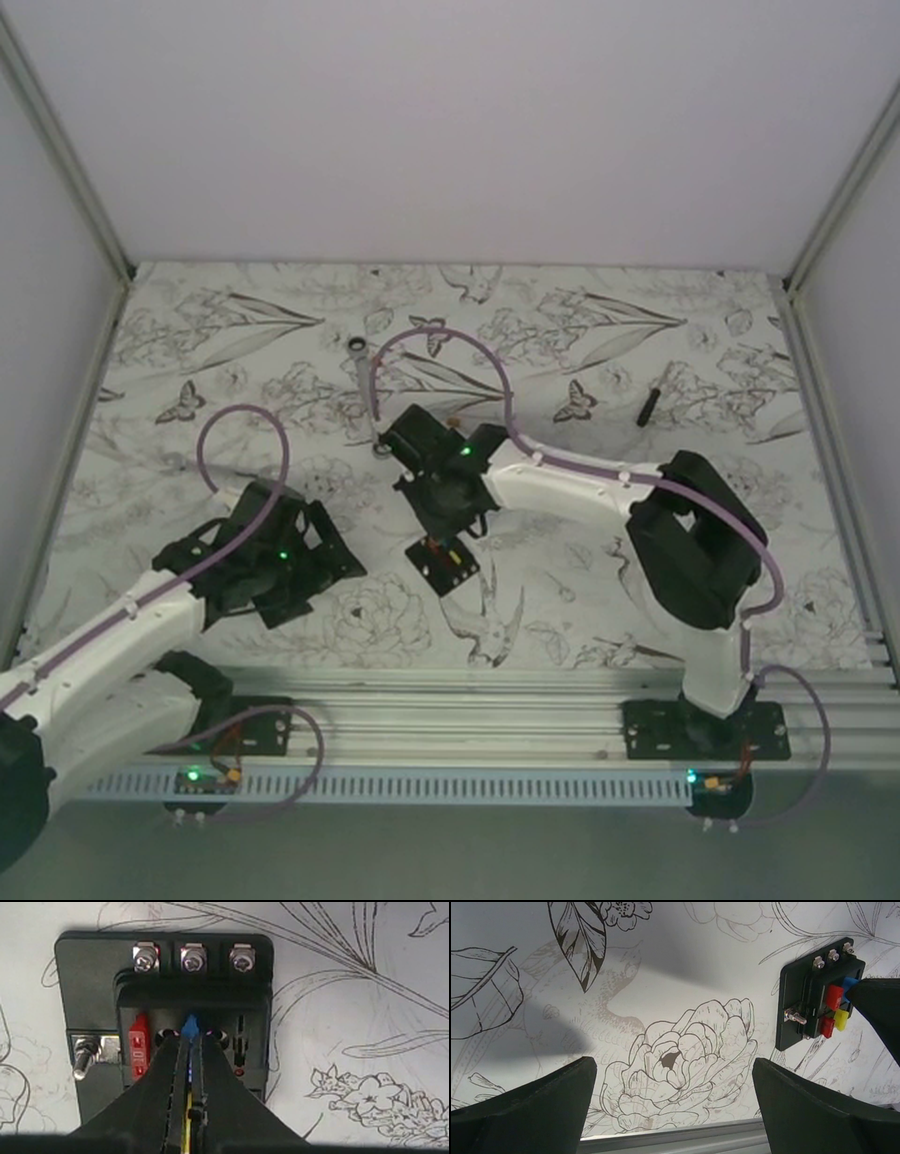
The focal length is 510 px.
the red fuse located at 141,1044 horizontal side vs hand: left
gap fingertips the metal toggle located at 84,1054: 4.5 cm
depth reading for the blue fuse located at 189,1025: 15.3 cm
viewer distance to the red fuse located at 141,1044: 15.3 cm
